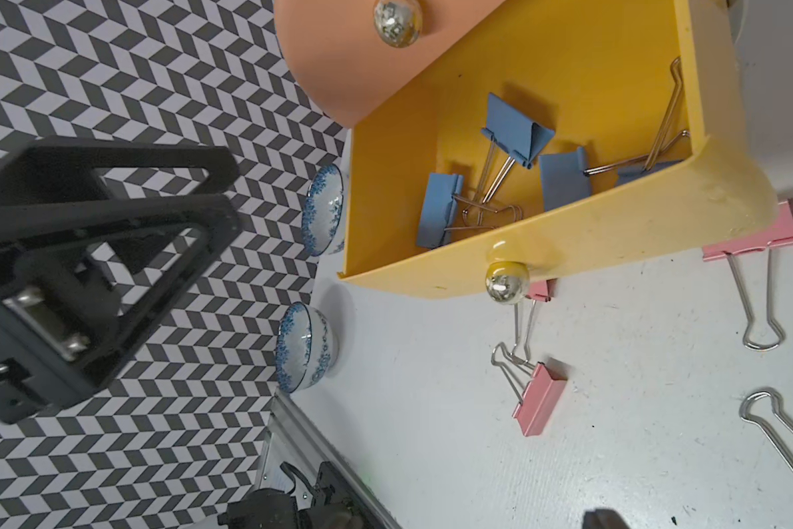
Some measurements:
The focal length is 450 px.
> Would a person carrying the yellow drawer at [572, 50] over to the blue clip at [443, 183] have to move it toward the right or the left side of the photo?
left
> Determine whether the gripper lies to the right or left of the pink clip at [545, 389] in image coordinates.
left
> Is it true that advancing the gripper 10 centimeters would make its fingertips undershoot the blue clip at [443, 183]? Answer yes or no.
yes
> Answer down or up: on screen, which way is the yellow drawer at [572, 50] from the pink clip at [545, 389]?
up
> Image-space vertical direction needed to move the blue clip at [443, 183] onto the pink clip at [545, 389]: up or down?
down
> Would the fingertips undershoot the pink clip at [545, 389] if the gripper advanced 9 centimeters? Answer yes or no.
yes
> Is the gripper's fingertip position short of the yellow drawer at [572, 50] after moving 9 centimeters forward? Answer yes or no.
yes
